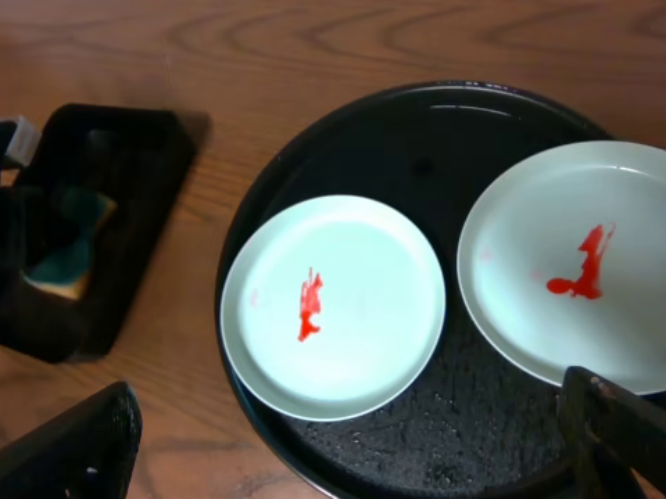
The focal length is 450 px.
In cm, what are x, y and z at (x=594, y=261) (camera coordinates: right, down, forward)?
(19.1, 0.9, 32.6)

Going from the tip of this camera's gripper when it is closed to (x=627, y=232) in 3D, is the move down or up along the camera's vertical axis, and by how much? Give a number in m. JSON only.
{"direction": "up", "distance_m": 0.047}

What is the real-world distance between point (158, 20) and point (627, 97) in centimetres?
56.2

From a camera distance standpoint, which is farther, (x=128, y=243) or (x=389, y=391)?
(x=128, y=243)

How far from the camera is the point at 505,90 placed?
1.286ft

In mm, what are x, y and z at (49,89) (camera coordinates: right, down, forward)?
(-388, -219, 613)

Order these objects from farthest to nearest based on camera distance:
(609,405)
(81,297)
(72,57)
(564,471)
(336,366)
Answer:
1. (72,57)
2. (81,297)
3. (336,366)
4. (564,471)
5. (609,405)

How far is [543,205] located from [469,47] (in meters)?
0.192

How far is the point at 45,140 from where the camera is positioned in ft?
1.633

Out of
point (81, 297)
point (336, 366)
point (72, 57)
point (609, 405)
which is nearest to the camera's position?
point (609, 405)

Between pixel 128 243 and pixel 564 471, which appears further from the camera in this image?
pixel 128 243

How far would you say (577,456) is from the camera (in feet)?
0.298

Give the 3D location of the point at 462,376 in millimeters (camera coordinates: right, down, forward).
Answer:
(96, 94, 332)

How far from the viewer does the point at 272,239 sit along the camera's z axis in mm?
409

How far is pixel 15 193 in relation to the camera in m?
0.364

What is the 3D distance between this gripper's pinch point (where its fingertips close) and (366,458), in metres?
0.264

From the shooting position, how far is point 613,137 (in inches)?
13.93

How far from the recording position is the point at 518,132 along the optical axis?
0.387 m

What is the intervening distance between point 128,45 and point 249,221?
361mm

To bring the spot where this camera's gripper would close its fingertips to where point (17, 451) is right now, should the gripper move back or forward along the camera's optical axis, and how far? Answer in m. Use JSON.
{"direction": "back", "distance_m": 0.028}

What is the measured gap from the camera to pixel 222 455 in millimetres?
364

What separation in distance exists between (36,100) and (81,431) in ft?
2.251

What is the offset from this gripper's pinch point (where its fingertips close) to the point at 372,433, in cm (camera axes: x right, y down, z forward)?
(2.9, 10.3, 24.0)

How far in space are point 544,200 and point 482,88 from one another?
12.1 cm

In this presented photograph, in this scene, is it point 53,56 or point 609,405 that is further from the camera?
point 53,56

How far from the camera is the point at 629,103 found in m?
0.377

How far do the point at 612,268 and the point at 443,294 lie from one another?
121 millimetres
